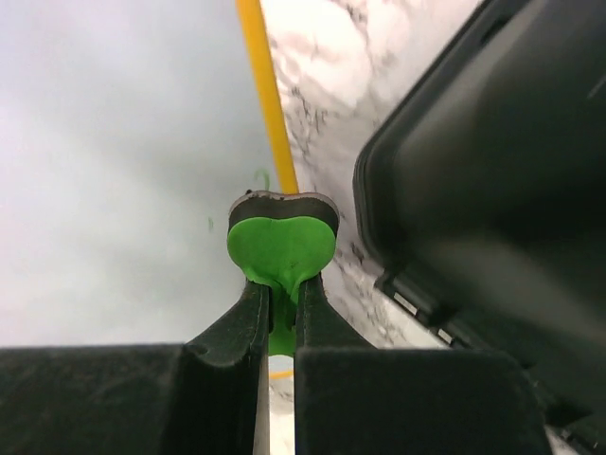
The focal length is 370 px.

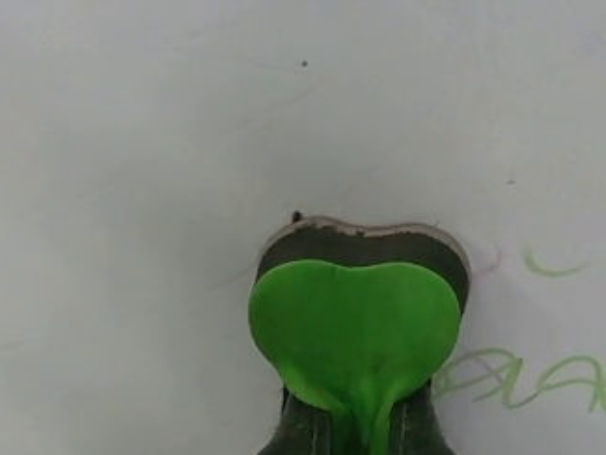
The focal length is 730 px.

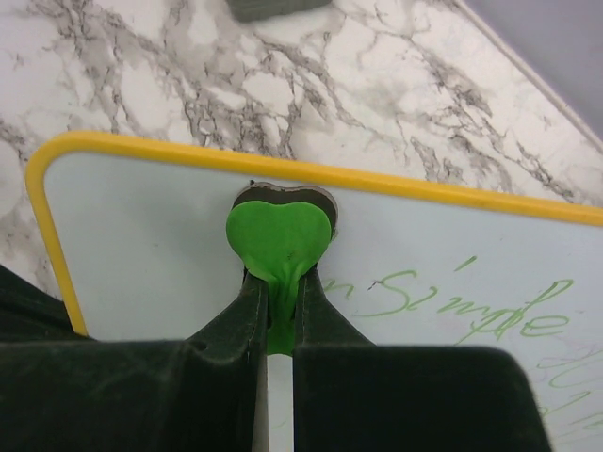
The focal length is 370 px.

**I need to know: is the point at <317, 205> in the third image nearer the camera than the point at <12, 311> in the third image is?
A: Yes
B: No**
A

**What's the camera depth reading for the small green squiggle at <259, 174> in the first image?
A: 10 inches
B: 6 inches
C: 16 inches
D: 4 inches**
A

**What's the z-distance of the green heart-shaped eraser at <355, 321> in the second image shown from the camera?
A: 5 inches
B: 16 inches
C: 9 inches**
A

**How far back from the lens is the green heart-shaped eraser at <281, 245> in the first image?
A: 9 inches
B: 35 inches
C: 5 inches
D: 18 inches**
C

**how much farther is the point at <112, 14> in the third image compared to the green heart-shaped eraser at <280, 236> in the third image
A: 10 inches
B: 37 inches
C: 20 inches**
A

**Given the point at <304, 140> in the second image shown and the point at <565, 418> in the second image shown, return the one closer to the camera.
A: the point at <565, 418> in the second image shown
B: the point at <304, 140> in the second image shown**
B

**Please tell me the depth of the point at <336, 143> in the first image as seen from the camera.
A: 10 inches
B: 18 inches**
A

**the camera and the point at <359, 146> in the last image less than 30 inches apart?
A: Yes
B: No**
A

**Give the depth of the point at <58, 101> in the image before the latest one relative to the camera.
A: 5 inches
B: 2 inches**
A

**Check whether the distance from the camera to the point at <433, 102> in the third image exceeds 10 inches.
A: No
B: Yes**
B

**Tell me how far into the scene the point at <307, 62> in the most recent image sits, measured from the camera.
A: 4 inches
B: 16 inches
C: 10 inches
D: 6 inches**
B

